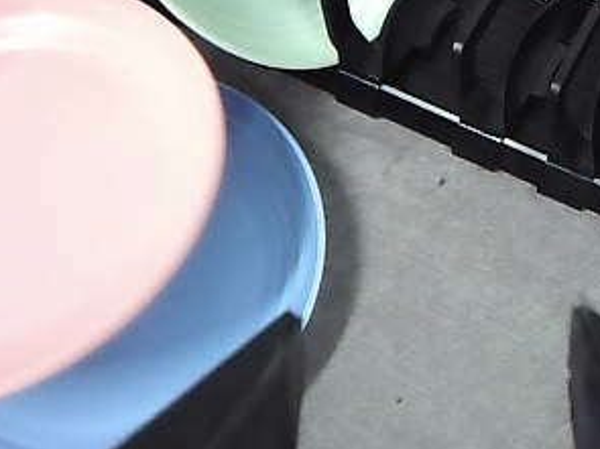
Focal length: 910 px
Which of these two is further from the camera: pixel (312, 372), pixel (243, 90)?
Pixel (243, 90).

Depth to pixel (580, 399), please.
0.109 m.

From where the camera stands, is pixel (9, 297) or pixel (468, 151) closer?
Pixel (9, 297).

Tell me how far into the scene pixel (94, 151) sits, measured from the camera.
0.387 m.

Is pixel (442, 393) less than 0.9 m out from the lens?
Yes.

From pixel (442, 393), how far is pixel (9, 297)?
0.175 m.

